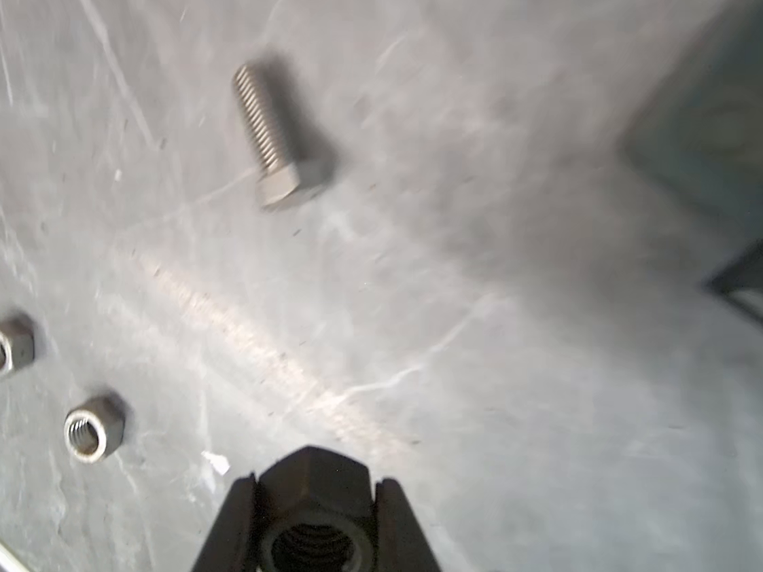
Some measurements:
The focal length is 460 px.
Q1. If the robot clears objects from right to left in the image, which does it pick first, the silver nut @ <94, 422> or the black nut @ <315, 490>?
A1. the black nut

Q2. Which side of the silver nut @ <94, 422> needs a block so the black nut @ <315, 490> can't slide sideways into it, right or left, from the camera's view?
A2. right

